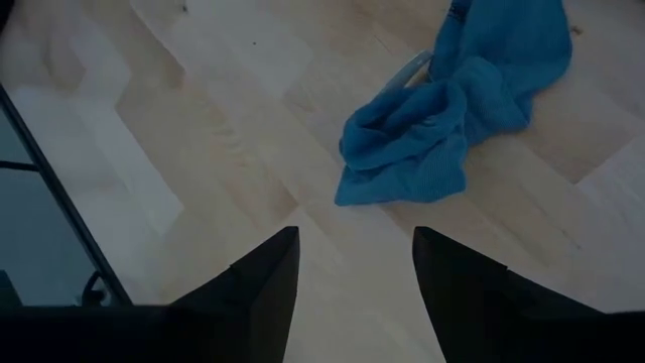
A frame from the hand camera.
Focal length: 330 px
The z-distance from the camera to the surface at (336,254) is 23.3cm.
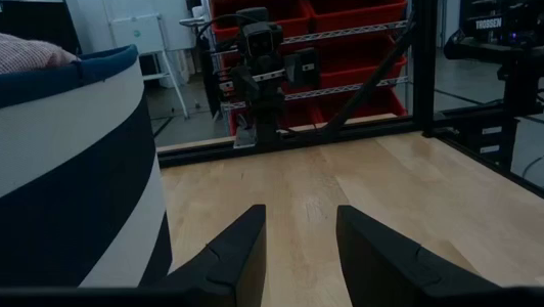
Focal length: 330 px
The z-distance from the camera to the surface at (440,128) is 74.7cm.
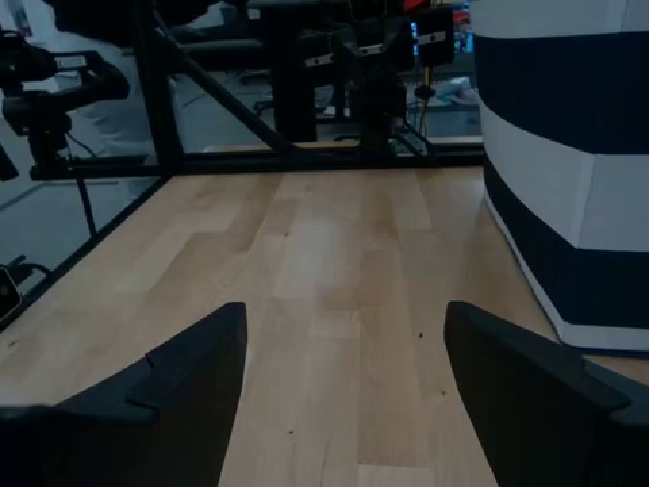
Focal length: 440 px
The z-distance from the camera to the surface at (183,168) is 78.8cm.
